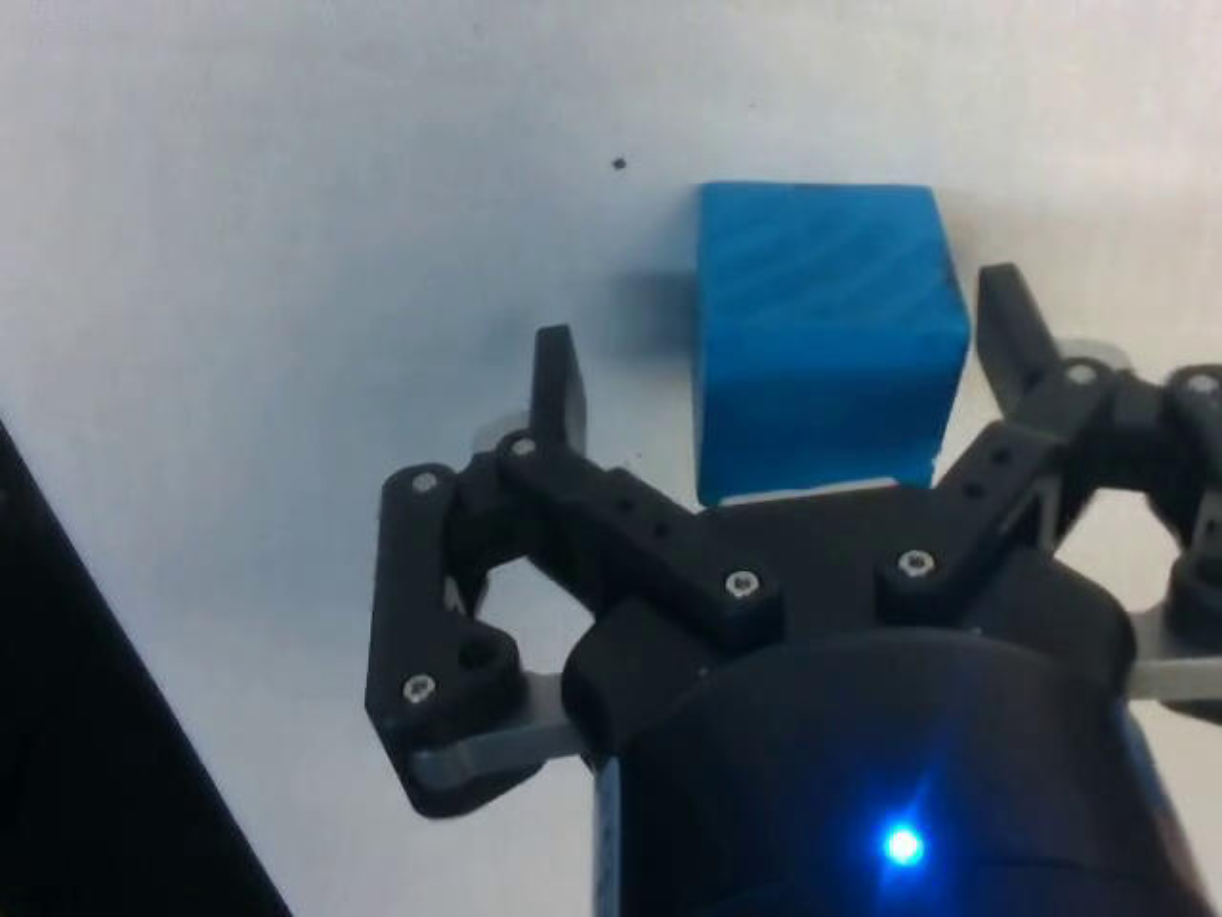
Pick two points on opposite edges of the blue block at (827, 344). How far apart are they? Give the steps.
Physical size ≈ 5.1 cm
Edges: (695, 344), (967, 344)
Apparent size = 967 − 695 = 272 px
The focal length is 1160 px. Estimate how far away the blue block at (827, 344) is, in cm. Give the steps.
Depth = focal length × physical size / apparent size = 1160 × 5.1 / 272 = 21.8 cm
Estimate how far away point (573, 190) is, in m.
0.25
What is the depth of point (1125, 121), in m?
0.23
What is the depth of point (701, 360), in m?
0.23
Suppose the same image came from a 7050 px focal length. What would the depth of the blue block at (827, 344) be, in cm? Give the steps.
Depth = focal length × physical size / apparent size = 7050 × 5.1 / 272 = 132.2 cm
